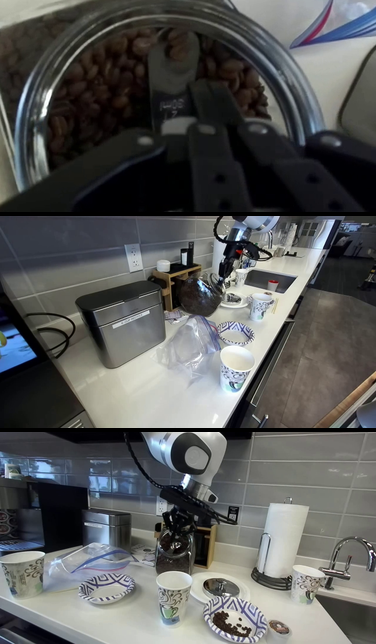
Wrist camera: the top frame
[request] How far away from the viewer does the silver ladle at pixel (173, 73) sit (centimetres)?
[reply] The silver ladle at pixel (173, 73) sits about 20.5 cm away.
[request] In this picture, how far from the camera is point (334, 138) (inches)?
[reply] Estimated at 5.1 in.
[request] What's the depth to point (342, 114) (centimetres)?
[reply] About 50.0 cm.
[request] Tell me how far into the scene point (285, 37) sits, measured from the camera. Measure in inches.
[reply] Its depth is about 15.6 in.
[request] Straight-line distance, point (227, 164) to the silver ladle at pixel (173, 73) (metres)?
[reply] About 0.103 m.
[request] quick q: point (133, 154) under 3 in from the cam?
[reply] no
